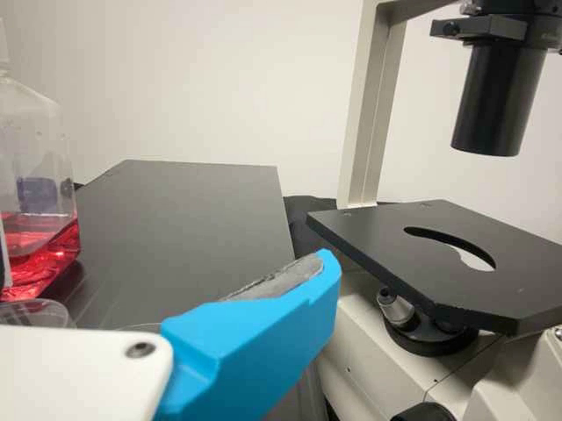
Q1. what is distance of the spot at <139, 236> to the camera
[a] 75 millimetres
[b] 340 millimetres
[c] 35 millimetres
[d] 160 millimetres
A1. b

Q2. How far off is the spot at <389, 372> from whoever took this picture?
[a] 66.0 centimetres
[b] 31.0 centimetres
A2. b

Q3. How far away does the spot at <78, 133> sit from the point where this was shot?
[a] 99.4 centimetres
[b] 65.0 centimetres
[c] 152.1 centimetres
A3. a

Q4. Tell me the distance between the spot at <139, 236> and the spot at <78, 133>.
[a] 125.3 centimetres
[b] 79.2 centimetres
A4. b

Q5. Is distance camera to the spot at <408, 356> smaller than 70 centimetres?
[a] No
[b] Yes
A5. b

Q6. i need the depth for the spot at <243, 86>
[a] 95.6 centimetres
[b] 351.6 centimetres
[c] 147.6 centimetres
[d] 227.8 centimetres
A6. a

